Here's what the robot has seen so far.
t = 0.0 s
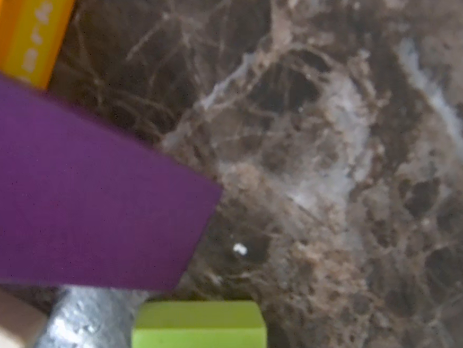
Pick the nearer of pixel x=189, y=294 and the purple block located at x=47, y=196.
the purple block located at x=47, y=196

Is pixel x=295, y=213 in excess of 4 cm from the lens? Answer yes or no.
yes

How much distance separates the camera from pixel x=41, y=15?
6.9 cm

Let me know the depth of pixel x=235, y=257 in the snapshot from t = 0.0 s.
9.0 cm

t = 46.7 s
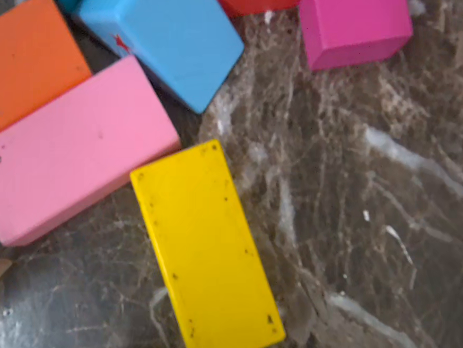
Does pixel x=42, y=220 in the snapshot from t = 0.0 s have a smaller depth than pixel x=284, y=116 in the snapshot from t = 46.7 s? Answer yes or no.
yes

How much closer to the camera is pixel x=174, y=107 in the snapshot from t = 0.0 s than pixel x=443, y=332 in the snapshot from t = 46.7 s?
3.4 cm

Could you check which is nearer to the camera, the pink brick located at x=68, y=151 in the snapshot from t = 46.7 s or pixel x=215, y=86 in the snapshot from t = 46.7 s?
the pink brick located at x=68, y=151 in the snapshot from t = 46.7 s

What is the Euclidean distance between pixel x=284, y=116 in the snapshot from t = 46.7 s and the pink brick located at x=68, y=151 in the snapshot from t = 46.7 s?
7.1 cm

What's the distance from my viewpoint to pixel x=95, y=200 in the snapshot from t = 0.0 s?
6.2 cm

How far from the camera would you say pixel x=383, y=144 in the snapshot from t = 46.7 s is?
12.9 cm

